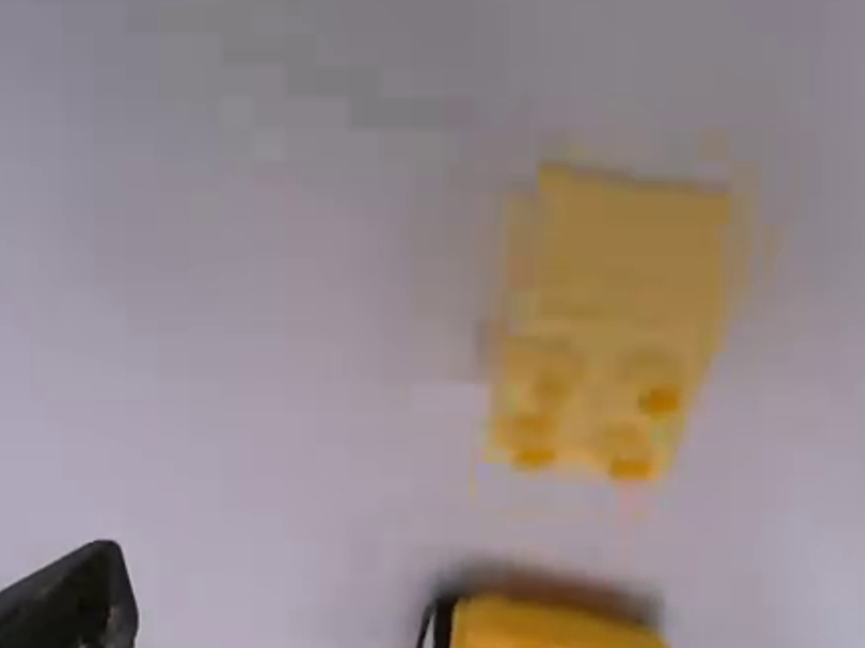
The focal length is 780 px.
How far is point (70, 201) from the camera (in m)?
0.124
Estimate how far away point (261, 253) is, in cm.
13.0
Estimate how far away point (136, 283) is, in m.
0.134
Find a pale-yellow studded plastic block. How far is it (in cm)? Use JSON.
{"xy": [611, 319], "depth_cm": 11.9}
